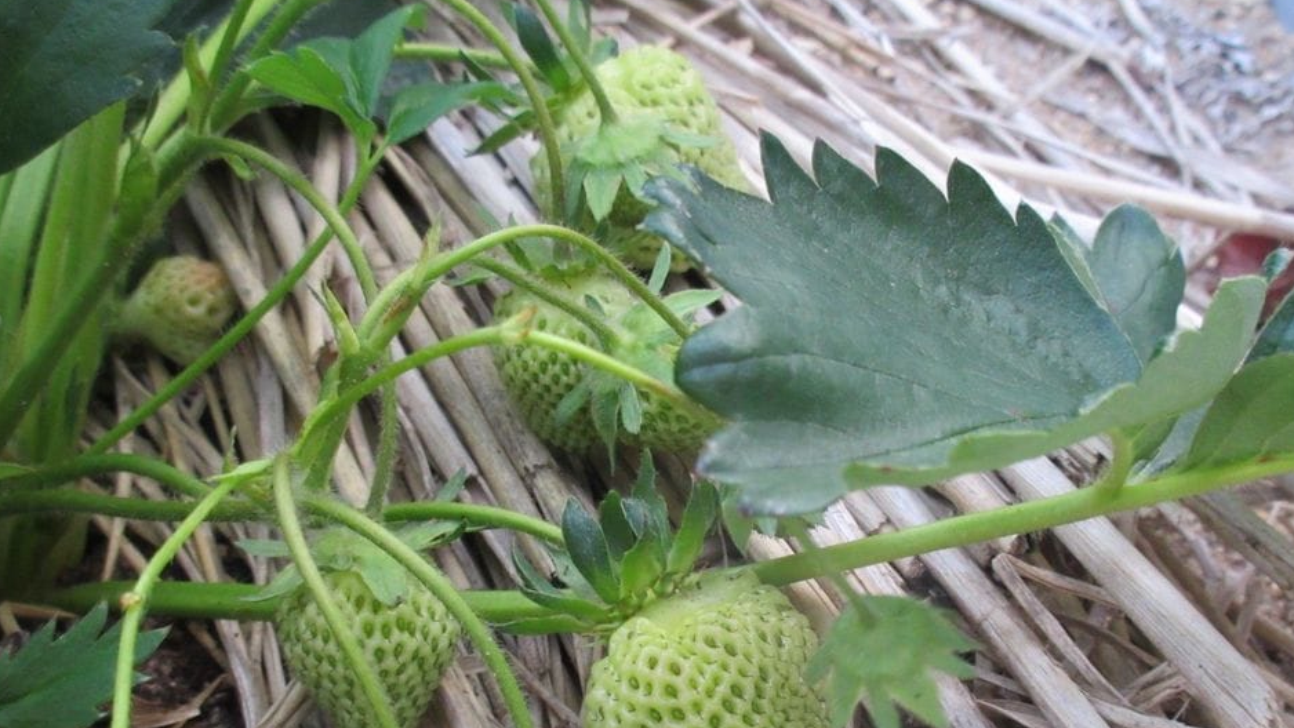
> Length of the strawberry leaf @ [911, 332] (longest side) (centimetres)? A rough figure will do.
About 7 cm.
